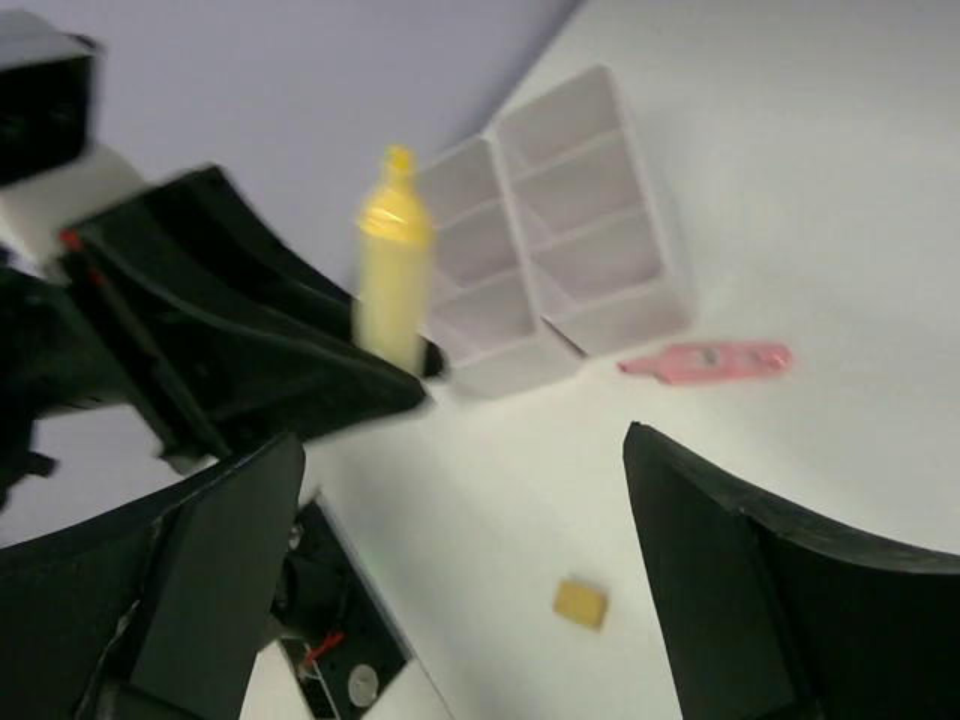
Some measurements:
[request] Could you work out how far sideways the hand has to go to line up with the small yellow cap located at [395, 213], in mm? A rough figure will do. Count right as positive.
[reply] -20
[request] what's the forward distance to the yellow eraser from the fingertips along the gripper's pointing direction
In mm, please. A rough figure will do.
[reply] 47
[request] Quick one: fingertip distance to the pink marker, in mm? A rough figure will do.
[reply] 296
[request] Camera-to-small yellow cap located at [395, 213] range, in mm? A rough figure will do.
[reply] 174
